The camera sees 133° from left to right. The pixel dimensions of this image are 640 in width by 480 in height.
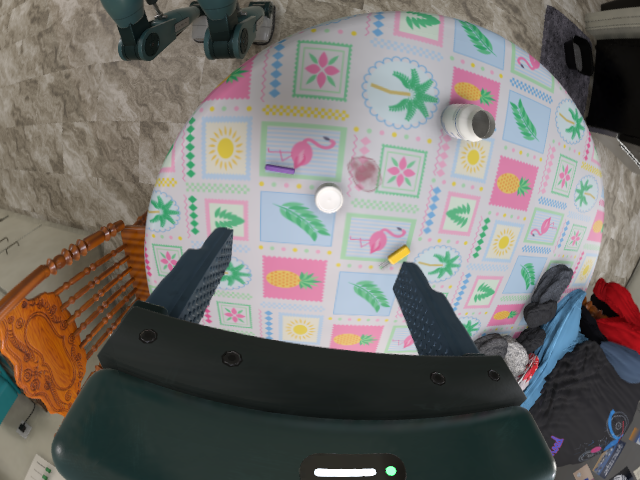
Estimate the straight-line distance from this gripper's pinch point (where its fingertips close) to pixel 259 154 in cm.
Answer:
28.9

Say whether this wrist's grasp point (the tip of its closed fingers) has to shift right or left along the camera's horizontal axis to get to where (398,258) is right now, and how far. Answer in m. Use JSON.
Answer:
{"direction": "right", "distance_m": 0.136}

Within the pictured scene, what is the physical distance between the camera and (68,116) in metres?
0.948

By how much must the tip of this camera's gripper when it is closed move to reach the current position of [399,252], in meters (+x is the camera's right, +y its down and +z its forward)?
(0.136, 0.009, 0.301)

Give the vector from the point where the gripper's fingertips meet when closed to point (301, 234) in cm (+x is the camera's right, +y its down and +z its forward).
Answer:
(-2.9, -2.1, 29.5)

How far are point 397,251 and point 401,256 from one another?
12 millimetres

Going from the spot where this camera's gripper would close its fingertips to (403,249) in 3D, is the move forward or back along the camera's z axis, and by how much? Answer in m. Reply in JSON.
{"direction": "forward", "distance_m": 0.299}

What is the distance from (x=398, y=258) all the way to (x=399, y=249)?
0.052 ft

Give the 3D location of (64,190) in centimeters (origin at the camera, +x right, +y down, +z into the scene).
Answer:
(-153.2, -29.7, 112.9)

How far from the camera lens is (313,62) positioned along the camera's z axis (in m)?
0.332

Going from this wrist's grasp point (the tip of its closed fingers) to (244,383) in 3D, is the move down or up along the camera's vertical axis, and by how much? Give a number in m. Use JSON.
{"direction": "down", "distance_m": 0.017}

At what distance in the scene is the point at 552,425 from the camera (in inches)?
20.13

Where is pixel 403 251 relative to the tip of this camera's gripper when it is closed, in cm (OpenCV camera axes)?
(14.3, 0.8, 30.0)

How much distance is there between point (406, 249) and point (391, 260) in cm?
3.2

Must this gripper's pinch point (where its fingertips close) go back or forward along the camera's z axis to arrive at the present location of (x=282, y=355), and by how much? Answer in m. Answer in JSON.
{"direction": "back", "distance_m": 0.093}

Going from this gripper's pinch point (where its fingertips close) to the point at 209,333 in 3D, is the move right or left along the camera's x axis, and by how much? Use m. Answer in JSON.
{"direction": "left", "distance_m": 0.025}

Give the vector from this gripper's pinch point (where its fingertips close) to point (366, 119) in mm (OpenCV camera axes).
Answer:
(69, -186, 217)

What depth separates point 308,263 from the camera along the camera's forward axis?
472 mm

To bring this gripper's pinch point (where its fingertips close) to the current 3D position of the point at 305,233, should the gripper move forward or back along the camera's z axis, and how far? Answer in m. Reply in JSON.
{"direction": "forward", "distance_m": 0.295}

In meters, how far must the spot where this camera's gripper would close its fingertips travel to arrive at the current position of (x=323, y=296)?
0.363
